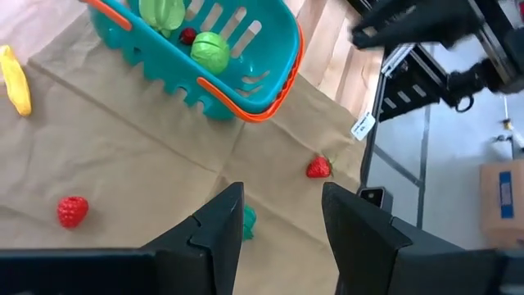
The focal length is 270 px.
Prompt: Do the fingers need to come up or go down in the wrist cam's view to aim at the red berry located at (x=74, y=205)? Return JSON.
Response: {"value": "down"}

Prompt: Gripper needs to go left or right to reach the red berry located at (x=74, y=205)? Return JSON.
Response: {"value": "left"}

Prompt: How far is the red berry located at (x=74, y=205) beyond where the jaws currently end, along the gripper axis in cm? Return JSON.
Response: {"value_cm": 10.3}

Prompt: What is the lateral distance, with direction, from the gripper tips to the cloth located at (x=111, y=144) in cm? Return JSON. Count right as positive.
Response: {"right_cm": -16.8}

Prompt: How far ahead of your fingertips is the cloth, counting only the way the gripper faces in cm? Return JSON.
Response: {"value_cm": 16.1}

